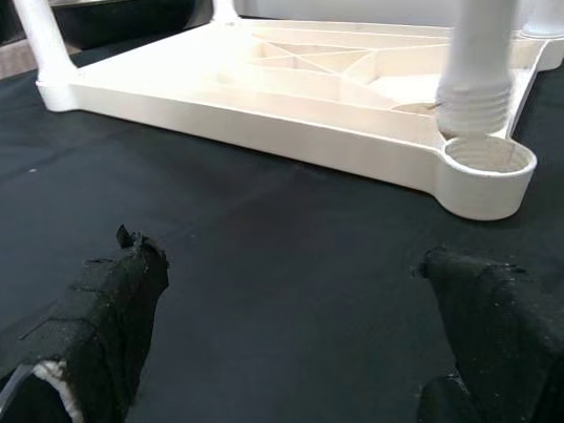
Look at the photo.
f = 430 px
Q: Let me check the distance from the point at [99, 146] to the open round socket at [485, 156]. Give it in inches. Digits only.
A: 12.6
Q: The point at [349, 236] to the point at [271, 230], how far in inches? Digits only.
A: 1.9
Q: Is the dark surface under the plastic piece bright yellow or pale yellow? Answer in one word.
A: Black
Q: Seen from the camera, which is farther off, the open round socket at [485, 156] or the point at [99, 146]?
A: point at [99, 146]
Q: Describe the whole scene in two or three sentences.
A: A white plastic piece with ribs and upright legs, which looks like an upside-down small table or stool, rests on a black surface. The leg at the nearest corner stands over a round socket whose opening is still visible. Two dark, worn gripper fingers reach in from the lower left and lower right, with nothing held between them.
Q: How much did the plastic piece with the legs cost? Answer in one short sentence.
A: I can't tell its price from the photo.
